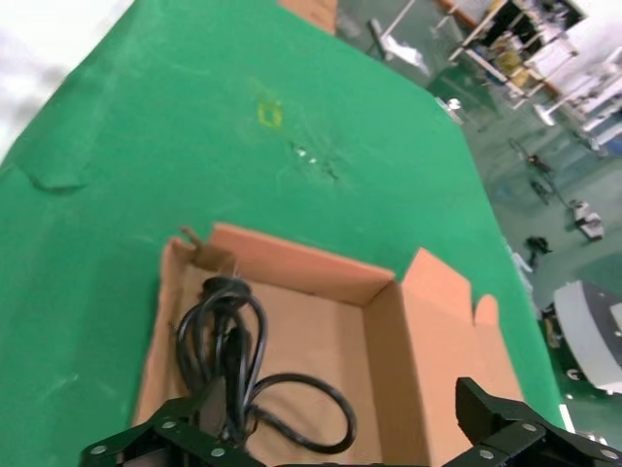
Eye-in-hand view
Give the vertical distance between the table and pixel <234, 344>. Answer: Its height is 0.030 m.
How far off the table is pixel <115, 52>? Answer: It's 0.026 m up.
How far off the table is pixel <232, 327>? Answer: It's 0.023 m up.
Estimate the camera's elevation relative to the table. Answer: The camera is at 0.281 m.
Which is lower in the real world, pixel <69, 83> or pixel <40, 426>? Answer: Pixel <40, 426> is lower.
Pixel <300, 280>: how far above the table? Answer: It's 0.017 m up.
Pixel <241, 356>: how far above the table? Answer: It's 0.036 m up.
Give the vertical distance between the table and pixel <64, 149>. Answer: It's 0.022 m up.
